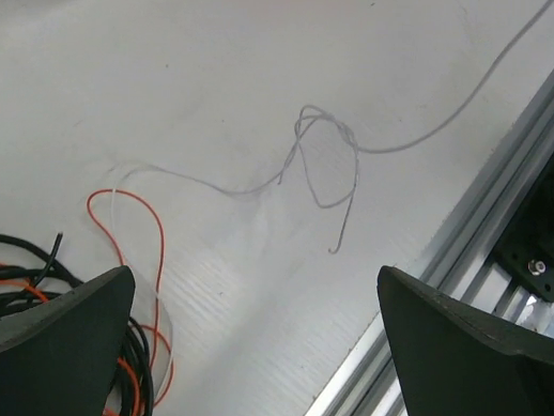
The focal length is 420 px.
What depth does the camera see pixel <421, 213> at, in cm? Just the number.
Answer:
37.1
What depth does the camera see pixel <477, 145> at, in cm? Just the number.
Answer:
40.9
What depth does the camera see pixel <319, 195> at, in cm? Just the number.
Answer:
34.7
